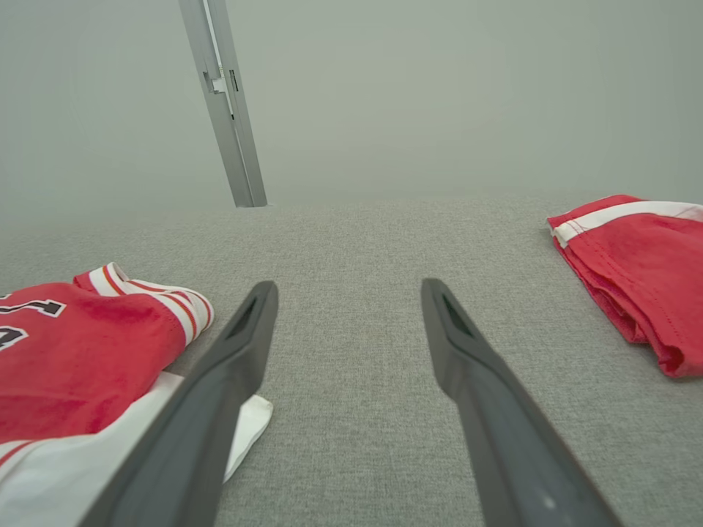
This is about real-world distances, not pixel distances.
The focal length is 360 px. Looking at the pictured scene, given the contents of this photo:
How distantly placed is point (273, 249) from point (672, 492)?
314 mm

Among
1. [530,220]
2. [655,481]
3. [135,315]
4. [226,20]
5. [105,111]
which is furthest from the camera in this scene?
[105,111]

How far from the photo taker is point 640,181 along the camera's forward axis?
0.695m

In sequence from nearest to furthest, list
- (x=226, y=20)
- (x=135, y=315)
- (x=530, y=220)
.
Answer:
(x=135, y=315)
(x=530, y=220)
(x=226, y=20)

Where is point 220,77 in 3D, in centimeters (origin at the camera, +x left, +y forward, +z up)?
(23.4, 63.4, 33.3)

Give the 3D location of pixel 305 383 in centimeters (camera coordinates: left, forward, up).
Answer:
(2.8, 22.1, -7.4)

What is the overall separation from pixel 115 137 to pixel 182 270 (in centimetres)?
54.5

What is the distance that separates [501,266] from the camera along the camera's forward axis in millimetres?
305

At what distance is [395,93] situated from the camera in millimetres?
637

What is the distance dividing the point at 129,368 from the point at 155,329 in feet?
0.088

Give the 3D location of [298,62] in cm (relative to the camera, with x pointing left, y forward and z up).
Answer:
(9.1, 61.6, 34.6)

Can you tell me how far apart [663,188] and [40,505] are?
3.103 ft

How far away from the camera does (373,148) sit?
692 mm

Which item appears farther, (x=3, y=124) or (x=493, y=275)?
(x=3, y=124)

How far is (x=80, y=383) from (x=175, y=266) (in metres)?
0.168

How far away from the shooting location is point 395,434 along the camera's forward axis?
195 mm

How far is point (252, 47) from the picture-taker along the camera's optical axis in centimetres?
60.5

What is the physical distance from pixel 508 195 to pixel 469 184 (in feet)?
0.932

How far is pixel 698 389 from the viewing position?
20.6 centimetres

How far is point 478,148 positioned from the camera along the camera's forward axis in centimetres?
68.1

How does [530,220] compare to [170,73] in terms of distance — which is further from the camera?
[170,73]

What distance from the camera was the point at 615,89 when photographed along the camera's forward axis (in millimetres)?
614

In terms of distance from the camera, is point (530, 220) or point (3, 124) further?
point (3, 124)
